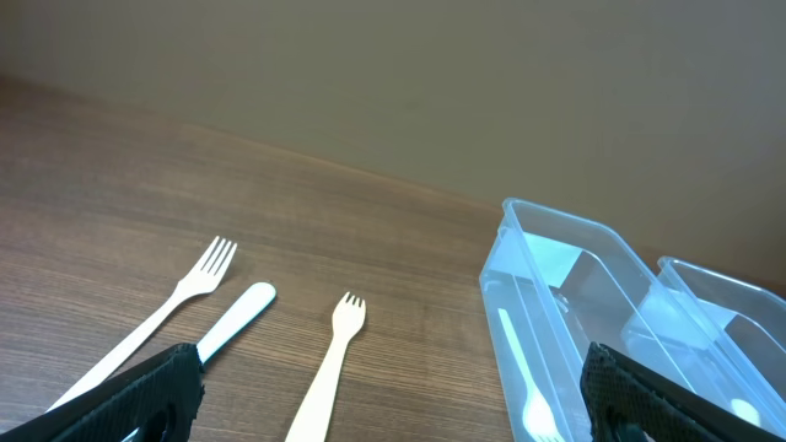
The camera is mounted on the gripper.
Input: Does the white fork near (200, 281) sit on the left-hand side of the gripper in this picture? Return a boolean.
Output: True
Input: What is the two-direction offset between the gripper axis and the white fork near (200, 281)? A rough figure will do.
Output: 16 cm to the left and 12 cm down.
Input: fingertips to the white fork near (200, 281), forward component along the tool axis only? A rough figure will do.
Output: 20 cm.
